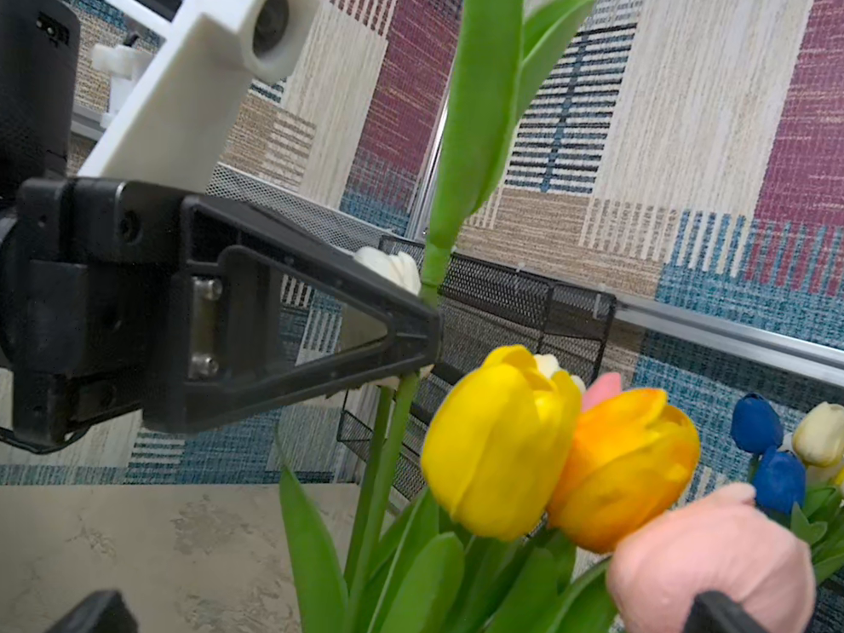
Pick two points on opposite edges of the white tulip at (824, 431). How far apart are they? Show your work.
Actual size ~ 4.7 cm
Edges: (809, 464), (838, 404)
Size in pixels = sqrt((838 - 809)**2 + (464 - 404)**2) = 67 px
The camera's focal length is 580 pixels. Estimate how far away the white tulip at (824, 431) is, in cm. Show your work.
Depth = focal length * actual size / size in pixels = 580 * 4.7 / 67 = 40.7 cm
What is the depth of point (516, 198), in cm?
86.3
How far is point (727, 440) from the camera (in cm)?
60.6
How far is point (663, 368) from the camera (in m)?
0.666
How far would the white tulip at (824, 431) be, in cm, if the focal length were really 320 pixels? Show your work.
Depth = focal length * actual size / size in pixels = 320 * 4.7 / 67 = 22.4 cm
